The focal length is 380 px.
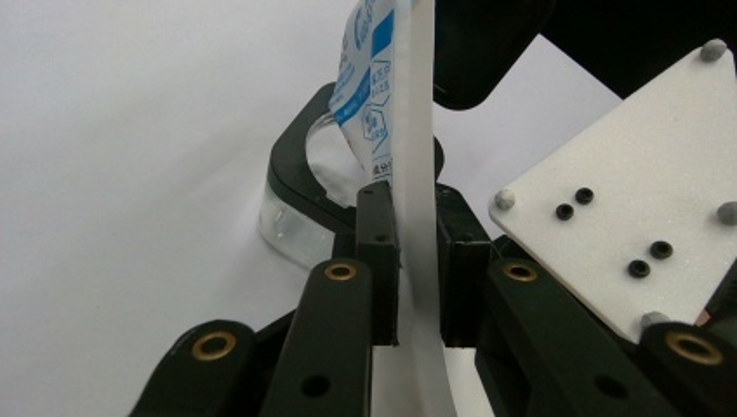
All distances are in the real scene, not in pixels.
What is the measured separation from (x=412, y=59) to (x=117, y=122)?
21.8 centimetres

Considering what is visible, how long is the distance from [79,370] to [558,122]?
0.42m

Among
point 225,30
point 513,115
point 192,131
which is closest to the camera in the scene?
point 192,131

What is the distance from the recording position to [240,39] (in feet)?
0.96

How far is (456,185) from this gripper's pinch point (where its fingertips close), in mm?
197

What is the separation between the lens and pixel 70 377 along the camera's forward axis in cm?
17.2

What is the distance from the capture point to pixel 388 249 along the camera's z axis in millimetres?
79

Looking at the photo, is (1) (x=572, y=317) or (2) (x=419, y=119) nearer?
(1) (x=572, y=317)

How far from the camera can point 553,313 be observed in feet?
0.20

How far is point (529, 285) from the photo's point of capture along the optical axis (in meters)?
0.07

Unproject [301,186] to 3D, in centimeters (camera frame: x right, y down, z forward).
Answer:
(-2.9, -0.9, 16.1)

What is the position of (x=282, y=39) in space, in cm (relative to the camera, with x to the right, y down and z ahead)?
(-7.0, -13.8, 30.6)

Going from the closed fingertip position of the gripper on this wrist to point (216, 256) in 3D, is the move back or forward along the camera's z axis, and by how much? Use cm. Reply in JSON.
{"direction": "forward", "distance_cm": 10.5}

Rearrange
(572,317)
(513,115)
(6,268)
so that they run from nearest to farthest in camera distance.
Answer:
(572,317) → (6,268) → (513,115)

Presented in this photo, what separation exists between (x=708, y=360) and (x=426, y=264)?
50 mm

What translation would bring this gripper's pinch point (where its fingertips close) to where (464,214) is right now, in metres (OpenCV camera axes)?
(0.013, -0.001, -0.021)

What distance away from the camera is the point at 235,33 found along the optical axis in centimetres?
29.3

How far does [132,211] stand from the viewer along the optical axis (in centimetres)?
21.3

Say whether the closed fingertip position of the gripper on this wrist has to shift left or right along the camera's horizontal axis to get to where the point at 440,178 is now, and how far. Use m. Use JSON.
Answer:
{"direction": "right", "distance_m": 0.047}

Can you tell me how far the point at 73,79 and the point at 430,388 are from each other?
0.912ft

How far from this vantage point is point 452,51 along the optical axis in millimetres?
180

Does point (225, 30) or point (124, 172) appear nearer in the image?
point (124, 172)

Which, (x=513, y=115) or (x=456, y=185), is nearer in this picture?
(x=456, y=185)

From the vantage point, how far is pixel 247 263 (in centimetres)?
22.0

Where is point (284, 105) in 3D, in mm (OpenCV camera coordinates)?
(-62, -77, 279)

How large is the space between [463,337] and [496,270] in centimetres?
2.0

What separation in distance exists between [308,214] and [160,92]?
16.1 cm
